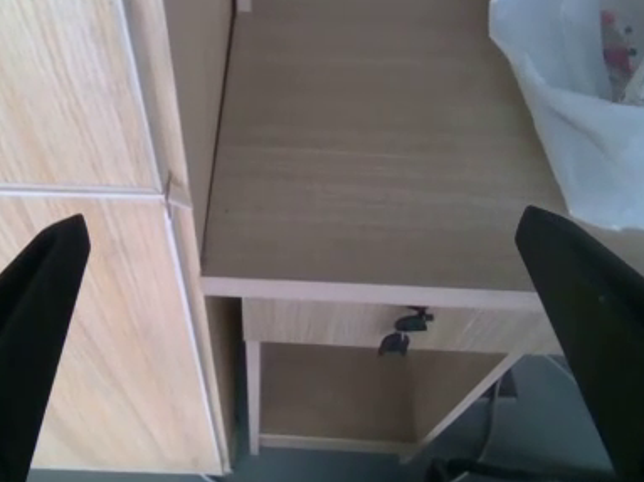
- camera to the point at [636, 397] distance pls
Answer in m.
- about 0.096 m
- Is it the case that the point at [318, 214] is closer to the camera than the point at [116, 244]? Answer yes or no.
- no
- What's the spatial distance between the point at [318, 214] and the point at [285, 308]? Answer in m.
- about 0.084 m
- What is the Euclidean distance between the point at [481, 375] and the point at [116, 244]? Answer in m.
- about 0.463 m
